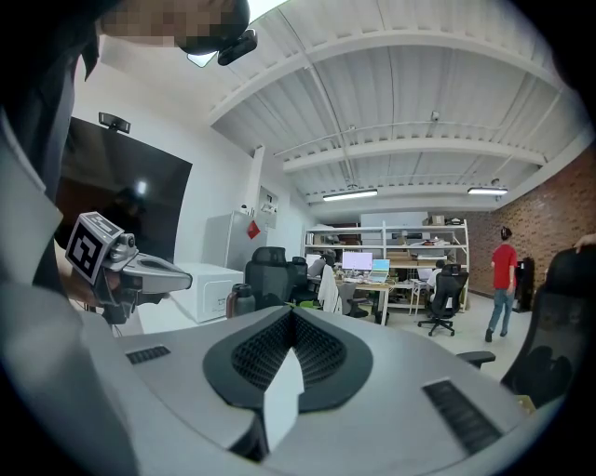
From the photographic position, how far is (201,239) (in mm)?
1477

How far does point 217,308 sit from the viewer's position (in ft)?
2.093

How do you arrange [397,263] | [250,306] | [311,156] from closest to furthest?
[250,306] → [311,156] → [397,263]

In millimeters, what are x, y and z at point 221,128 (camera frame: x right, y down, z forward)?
(-1098, -1618, 1679)

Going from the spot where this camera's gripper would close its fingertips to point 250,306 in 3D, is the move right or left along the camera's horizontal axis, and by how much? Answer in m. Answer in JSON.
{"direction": "left", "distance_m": 0.198}

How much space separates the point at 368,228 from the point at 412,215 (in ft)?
7.901

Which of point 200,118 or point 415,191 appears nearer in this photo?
point 200,118

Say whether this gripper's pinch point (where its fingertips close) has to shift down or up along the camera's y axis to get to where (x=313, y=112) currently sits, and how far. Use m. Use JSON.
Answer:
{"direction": "up", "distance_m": 1.645}

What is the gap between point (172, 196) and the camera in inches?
27.68

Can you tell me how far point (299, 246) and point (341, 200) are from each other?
5.960ft

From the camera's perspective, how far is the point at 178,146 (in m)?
1.148

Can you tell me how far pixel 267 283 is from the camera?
3.913 feet

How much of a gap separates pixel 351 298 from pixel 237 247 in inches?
53.66

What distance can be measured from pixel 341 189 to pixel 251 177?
2.294m

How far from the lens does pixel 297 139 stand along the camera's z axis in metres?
1.974

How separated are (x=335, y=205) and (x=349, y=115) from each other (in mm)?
2648

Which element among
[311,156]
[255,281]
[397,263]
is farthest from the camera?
[397,263]

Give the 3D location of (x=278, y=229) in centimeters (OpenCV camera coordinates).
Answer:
(-26.0, -11.0, 242.6)

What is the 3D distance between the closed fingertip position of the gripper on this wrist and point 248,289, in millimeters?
594

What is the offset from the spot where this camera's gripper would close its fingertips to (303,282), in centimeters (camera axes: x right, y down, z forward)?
(19.2, 88.3, 261.5)

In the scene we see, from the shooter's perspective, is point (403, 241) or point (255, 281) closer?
point (255, 281)

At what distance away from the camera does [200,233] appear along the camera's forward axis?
146.4cm

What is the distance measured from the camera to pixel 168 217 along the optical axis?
0.684 metres

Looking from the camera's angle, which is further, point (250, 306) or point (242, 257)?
point (242, 257)

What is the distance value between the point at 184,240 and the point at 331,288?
168.8 cm

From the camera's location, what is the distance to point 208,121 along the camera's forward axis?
1.391 m

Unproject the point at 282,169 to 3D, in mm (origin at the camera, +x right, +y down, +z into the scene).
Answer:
(-213, -1256, 2525)
